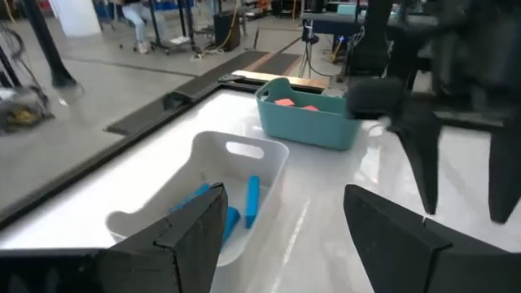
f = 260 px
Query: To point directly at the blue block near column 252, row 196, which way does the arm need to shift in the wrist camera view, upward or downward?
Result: Down.
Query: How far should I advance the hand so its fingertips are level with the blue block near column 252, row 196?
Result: 219 millimetres.
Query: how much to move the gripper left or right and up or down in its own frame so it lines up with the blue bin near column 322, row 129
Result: Right 96 millimetres, then down 72 millimetres.
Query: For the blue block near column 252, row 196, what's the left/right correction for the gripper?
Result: Left 25 millimetres.
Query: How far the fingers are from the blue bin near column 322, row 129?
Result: 380 millimetres.
